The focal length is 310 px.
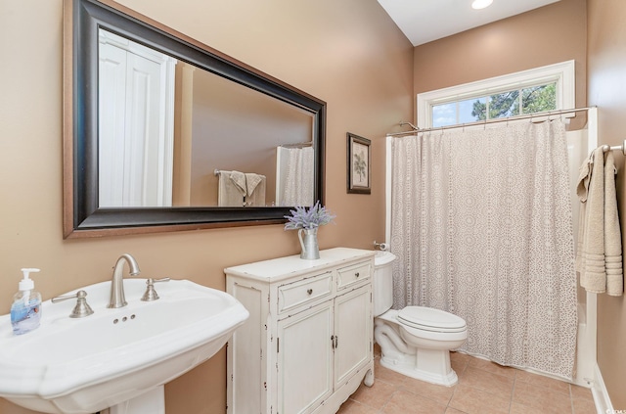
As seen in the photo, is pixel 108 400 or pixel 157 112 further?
pixel 157 112

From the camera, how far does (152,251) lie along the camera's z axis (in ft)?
4.04

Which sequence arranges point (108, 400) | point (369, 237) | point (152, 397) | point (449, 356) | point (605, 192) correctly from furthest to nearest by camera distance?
1. point (369, 237)
2. point (449, 356)
3. point (605, 192)
4. point (152, 397)
5. point (108, 400)

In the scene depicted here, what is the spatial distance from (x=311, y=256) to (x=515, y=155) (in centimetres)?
181

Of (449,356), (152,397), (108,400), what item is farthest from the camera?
(449,356)

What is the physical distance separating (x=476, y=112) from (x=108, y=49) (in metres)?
3.31

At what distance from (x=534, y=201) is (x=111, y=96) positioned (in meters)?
2.65

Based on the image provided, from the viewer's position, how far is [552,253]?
7.20 ft

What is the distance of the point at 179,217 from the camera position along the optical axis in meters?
1.31

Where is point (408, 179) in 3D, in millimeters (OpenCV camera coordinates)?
(889, -255, 2863)

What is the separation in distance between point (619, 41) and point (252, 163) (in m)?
1.98

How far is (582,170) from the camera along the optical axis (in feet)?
5.96

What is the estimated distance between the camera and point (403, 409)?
185cm

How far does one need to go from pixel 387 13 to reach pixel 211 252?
9.31 ft

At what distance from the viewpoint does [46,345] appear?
83 cm

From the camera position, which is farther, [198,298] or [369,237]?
[369,237]

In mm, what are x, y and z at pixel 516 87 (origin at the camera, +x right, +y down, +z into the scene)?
(2006, -1174, 3021)

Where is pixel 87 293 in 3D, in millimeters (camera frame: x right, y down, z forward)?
(-752, 287, 1024)

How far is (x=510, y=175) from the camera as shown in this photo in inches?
93.7

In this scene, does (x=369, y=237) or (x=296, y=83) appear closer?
(x=296, y=83)

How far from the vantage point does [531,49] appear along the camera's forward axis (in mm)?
2920

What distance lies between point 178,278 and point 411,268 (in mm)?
2118

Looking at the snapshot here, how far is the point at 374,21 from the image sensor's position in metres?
2.75
